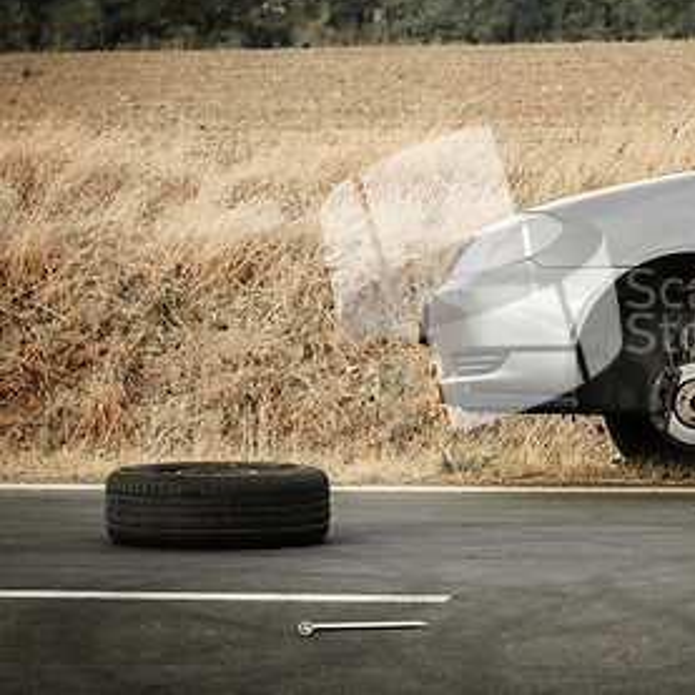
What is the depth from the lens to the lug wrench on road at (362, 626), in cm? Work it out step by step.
Edge pixels: (295, 628), (427, 628)
Real size across the view: about 37.9 cm
Size in the image = 427 - 295 = 132 px
Focal length: about 3620 px
Distance from the camera = focal length * real size / size in the image = 3620 * 37.9 / 132 = 1039.4 cm
